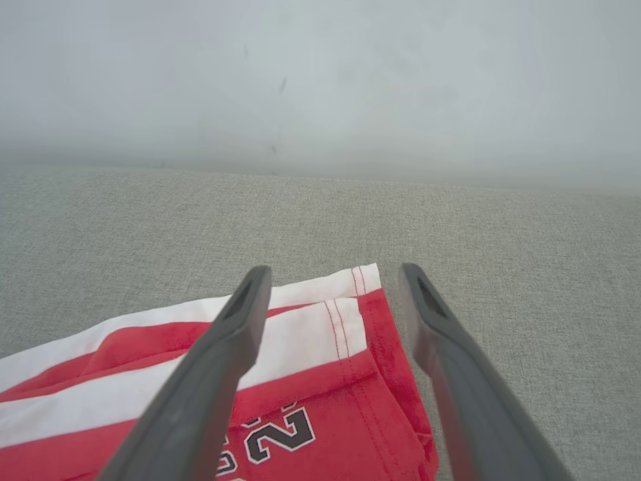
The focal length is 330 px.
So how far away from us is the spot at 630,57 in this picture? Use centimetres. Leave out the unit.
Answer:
28.2
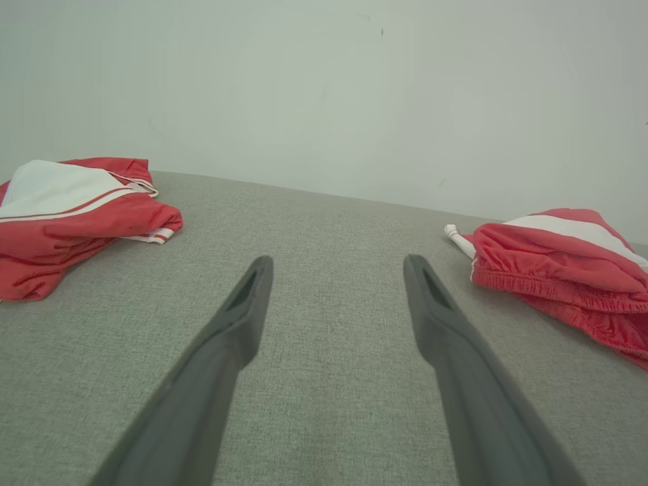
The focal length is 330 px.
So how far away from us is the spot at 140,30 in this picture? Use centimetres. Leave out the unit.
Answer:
59.7
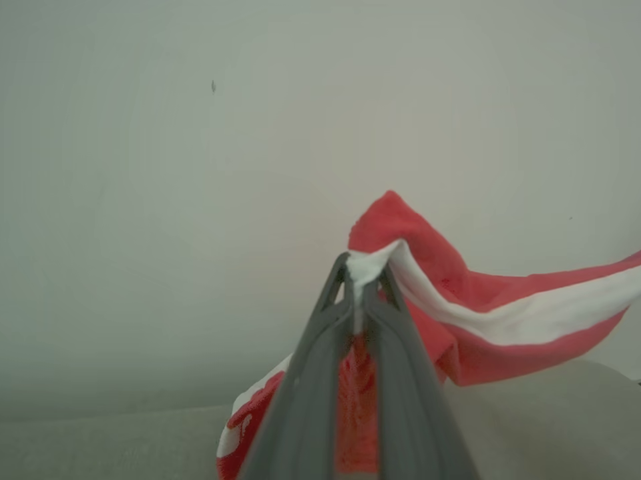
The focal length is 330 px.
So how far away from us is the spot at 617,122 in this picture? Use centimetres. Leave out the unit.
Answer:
44.3
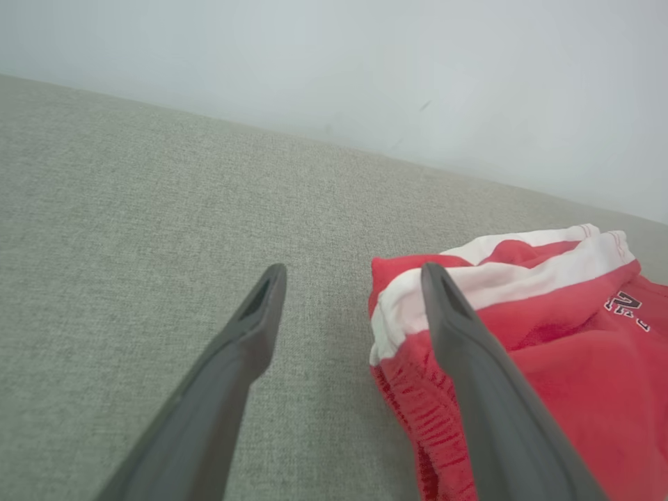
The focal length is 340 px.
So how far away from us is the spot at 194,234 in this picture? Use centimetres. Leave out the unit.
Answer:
18.9
